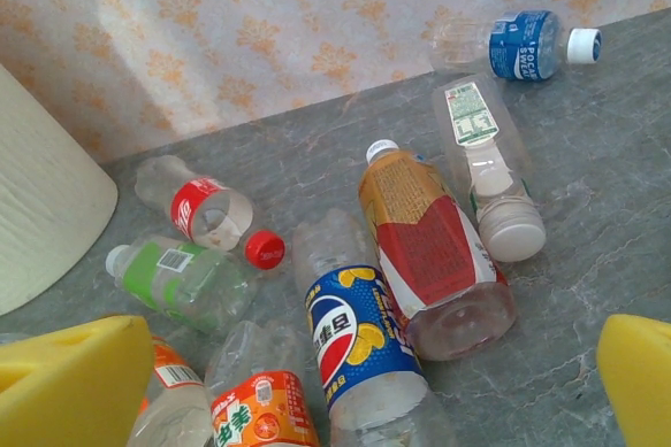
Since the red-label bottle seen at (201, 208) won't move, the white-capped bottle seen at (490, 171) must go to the left in the image to meet it.
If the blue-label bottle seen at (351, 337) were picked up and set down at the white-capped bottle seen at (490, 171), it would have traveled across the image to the right.
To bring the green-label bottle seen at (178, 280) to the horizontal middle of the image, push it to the right.
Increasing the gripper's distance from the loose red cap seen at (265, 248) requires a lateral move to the right.
